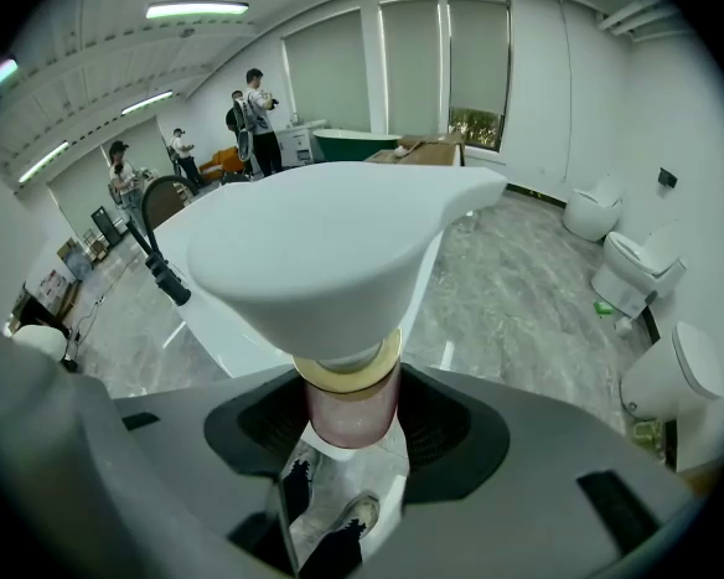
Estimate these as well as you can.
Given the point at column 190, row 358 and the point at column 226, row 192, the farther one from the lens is the point at column 226, row 192.
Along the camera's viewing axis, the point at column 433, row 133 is 1.9 m out.
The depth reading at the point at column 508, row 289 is 1.0 m.
